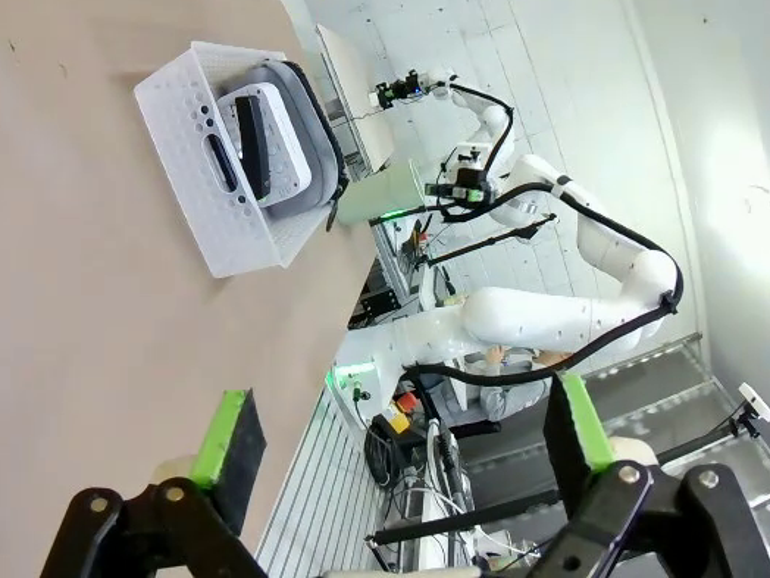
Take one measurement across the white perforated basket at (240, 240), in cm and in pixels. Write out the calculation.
Real span ≈ 20.8 cm
Edge pixels: (200, 43), (264, 266)
Apparent span = √((264 − 200)² + (266 − 43)²) = 232 px
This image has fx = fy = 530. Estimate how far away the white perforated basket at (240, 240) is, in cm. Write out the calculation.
Distance from the camera = focal length × real span ÷ apparent span = 530 × 20.8 ÷ 232 = 47.5 cm
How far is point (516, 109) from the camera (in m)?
3.414
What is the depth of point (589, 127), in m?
3.338
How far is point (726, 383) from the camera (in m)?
3.420
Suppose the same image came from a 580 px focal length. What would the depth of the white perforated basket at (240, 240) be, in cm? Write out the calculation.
Distance from the camera = focal length × real span ÷ apparent span = 580 × 20.8 ÷ 232 = 52.0 cm
